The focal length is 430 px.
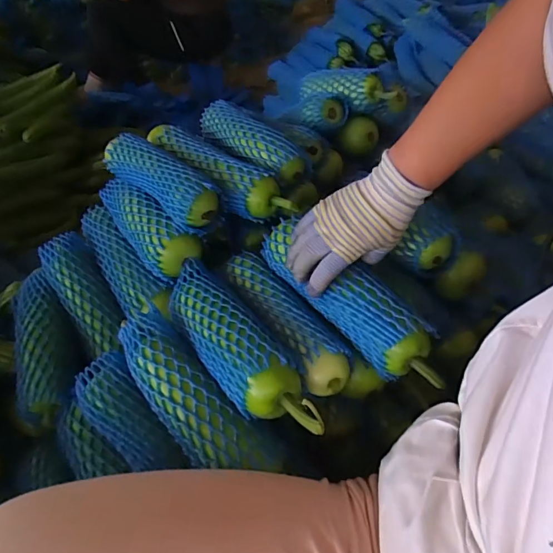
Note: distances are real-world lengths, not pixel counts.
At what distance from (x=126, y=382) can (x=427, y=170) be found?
1.235ft

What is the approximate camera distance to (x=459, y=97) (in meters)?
0.376

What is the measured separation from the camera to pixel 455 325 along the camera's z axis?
0.586m

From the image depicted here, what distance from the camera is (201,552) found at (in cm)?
29.6

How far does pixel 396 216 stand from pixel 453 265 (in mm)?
136

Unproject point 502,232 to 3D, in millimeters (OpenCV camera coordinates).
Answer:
(409, -80, 782)

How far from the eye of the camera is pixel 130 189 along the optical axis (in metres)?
0.616

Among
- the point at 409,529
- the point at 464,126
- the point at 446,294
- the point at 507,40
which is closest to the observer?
the point at 409,529

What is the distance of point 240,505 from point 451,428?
0.586ft

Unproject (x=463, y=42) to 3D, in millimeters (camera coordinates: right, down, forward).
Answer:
(421, -527, 973)

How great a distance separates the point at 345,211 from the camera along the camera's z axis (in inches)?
17.99

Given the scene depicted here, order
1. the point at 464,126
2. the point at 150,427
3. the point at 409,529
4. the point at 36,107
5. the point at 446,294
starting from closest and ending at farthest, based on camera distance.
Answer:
the point at 409,529
the point at 464,126
the point at 150,427
the point at 446,294
the point at 36,107

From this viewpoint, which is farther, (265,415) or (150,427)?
(150,427)

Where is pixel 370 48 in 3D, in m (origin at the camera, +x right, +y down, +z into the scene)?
(0.240, -0.584, 1.107)

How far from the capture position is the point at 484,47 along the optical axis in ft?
1.149

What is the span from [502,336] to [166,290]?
0.397 meters

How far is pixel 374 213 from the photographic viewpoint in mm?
446

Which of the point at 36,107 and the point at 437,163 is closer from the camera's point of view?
the point at 437,163

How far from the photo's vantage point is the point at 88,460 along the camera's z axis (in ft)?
1.549

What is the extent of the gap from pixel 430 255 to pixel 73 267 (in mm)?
465

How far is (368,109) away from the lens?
693mm

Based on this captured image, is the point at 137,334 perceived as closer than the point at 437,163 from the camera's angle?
No

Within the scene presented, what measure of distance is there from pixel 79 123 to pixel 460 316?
1193mm
